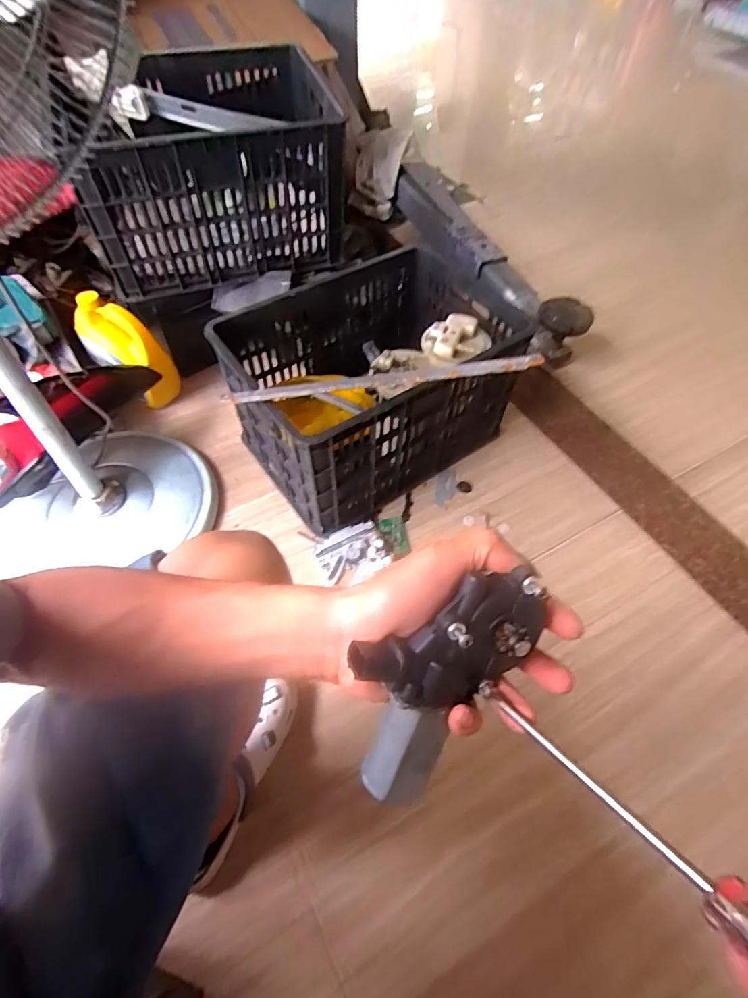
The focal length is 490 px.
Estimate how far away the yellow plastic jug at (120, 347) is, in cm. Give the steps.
Opposite edges: (75, 300), (180, 392)
Real span: about 28.9 cm
Apparent span = sqrt((180 - 75)^2 + (392 - 300)^2) = 140 px
Distance = focal length * real span / apparent span = 490 * 28.9 / 140 = 101.2 cm
